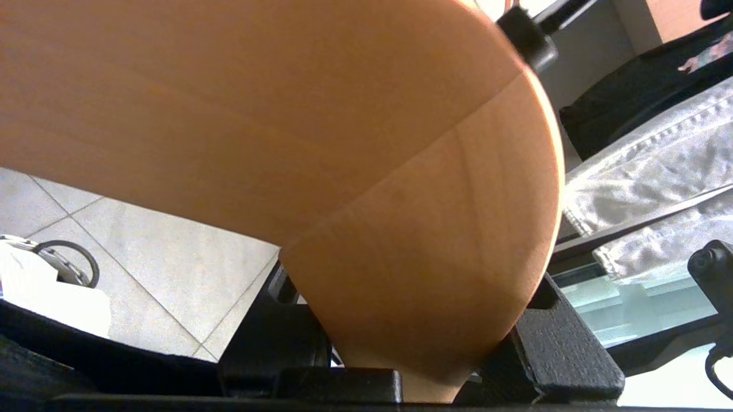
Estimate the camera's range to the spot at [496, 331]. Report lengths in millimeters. 83
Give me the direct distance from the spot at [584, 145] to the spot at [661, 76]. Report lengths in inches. 9.2
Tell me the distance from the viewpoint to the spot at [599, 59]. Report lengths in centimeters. 160.6
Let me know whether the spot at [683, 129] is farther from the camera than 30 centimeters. yes
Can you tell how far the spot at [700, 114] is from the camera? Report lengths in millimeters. 686
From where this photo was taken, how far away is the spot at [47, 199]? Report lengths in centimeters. 115.9
